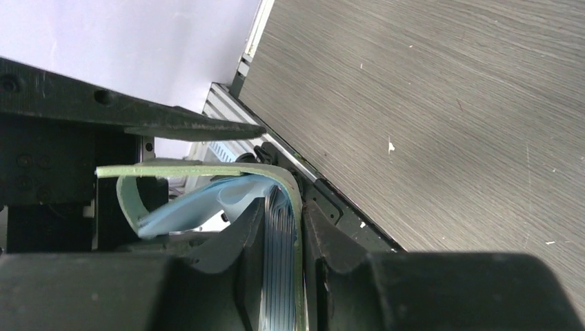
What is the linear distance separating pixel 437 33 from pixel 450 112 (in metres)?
0.10

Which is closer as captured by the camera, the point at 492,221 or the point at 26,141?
the point at 26,141

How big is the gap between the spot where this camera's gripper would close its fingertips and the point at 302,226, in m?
0.03

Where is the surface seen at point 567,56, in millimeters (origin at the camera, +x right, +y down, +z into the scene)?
(259, -105, 275)

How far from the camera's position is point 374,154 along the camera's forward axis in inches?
16.21

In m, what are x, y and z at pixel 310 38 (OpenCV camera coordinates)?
(0.035, -0.206, 0.471)

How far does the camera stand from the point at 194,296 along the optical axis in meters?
0.05

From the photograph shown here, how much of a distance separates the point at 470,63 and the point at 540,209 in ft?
0.55

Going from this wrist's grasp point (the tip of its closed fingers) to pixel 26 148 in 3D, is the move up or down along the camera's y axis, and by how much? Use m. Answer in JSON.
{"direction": "up", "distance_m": 0.027}

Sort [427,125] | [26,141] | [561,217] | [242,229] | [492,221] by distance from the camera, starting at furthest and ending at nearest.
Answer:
[427,125]
[492,221]
[561,217]
[26,141]
[242,229]

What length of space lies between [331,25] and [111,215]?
40.3 cm

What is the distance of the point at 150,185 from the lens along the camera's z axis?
18.5cm

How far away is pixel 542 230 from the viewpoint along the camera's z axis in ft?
0.97

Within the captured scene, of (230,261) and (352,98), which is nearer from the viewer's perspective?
(230,261)

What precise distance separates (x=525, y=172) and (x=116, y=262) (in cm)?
37.4

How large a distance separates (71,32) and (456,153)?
0.56m

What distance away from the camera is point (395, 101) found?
15.22 inches

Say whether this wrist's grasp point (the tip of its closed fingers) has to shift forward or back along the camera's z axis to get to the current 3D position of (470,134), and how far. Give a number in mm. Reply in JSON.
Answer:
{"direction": "forward", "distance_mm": 183}

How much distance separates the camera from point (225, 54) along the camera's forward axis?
24.81 inches

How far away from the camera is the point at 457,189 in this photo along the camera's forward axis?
0.34 meters

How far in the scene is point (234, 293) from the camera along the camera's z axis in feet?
0.23

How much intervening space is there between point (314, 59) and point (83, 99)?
0.39m

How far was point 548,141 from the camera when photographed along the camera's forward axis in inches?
11.34

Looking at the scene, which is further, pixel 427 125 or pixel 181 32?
pixel 181 32

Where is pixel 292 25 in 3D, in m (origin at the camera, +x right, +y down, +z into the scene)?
(0.006, -0.239, 0.494)

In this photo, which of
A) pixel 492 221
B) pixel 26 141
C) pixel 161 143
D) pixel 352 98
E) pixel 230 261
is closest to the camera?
pixel 230 261

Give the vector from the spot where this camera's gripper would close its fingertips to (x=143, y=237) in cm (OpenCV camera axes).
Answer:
(-7.2, 1.7, 0.5)
